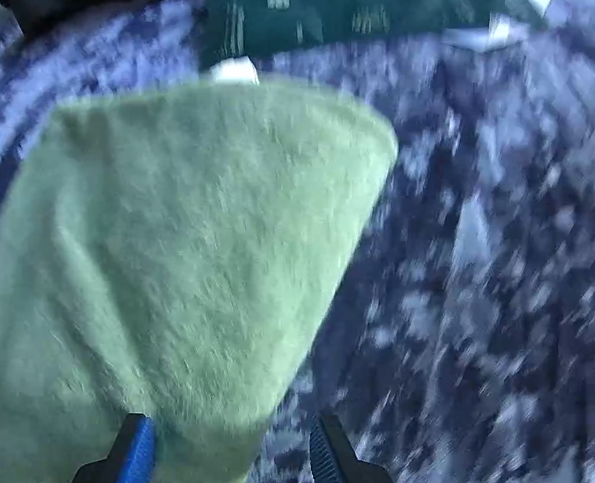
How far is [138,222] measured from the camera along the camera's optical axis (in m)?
0.124

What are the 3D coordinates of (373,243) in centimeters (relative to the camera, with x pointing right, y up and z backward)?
(2.8, 0.0, -16.0)

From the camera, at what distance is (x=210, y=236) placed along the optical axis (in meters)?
0.122

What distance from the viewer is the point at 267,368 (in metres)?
0.098

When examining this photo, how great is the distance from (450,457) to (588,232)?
3.85 inches

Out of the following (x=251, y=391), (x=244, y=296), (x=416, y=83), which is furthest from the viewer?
(x=416, y=83)

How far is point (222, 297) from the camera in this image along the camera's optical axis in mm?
116

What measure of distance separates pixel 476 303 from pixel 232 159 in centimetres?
9.3

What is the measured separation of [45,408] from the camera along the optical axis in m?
0.101

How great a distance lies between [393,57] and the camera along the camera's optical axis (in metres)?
0.202

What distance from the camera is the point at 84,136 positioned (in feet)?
0.451

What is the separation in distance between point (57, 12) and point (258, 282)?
1.254ft

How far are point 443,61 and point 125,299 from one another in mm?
179

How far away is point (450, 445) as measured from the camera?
124 millimetres

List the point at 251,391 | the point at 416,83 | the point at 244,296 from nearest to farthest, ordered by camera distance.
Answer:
the point at 251,391 < the point at 244,296 < the point at 416,83

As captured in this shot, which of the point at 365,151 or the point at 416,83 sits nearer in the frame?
the point at 365,151

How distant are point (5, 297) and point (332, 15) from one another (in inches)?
8.47

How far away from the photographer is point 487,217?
154 millimetres

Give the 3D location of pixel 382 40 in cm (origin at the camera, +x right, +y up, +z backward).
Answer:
(4.7, 10.6, -20.9)

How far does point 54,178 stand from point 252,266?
0.079 metres

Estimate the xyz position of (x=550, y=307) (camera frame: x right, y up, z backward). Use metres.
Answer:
(0.090, -0.019, -0.134)

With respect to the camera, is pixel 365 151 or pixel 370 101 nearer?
pixel 365 151

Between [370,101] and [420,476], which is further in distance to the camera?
[370,101]
